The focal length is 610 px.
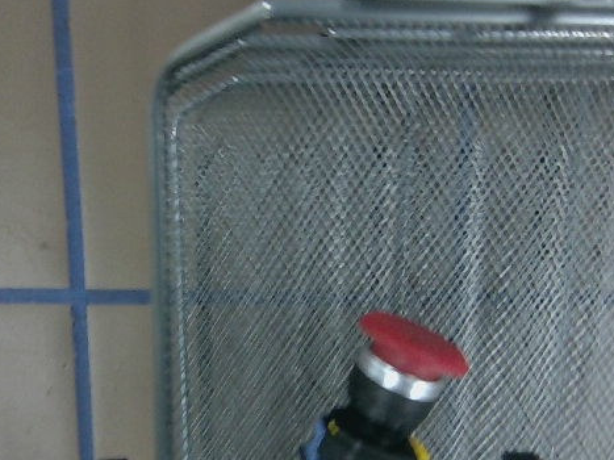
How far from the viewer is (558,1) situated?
194mm

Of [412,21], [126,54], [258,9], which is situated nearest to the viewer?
[258,9]

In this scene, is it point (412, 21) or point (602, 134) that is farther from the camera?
point (602, 134)

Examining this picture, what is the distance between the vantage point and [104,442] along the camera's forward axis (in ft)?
1.257

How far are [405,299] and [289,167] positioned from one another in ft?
0.339

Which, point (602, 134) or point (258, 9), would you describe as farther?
point (602, 134)

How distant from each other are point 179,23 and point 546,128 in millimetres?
218

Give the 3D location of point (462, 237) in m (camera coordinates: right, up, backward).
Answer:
(0.090, -0.004, -0.360)

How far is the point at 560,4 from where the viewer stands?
197 millimetres

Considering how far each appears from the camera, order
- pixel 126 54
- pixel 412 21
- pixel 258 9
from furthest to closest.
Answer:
pixel 126 54, pixel 412 21, pixel 258 9

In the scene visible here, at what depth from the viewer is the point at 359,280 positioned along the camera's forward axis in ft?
1.179

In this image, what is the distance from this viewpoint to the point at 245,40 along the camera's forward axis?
0.630ft

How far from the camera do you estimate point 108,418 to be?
0.381 meters

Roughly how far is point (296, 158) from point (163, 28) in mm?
107

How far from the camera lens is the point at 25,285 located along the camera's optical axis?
0.364m

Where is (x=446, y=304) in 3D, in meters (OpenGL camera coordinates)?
(0.083, -0.044, -0.366)

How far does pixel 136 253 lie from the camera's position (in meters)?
0.366

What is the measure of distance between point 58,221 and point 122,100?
83mm

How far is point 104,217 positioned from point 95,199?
0.040 feet

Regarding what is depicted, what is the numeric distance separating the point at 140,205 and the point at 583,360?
28.8 cm

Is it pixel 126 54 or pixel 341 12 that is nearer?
pixel 341 12

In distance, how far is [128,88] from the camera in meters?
0.351

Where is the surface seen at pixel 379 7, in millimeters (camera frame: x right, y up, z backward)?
(22, 68, -188)
